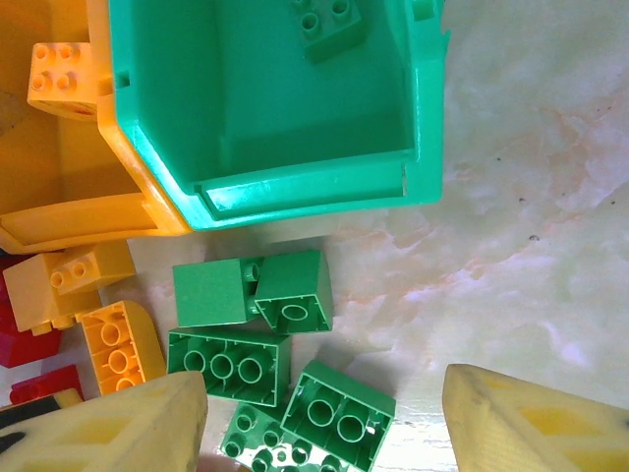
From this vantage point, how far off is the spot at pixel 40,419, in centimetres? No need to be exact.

7 centimetres.

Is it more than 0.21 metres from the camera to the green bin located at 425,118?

No.

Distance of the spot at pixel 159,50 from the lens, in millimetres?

162 millimetres.

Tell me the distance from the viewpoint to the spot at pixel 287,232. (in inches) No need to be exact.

8 inches.

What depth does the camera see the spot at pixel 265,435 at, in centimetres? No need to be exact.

19 centimetres.

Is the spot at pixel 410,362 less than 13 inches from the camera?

Yes.

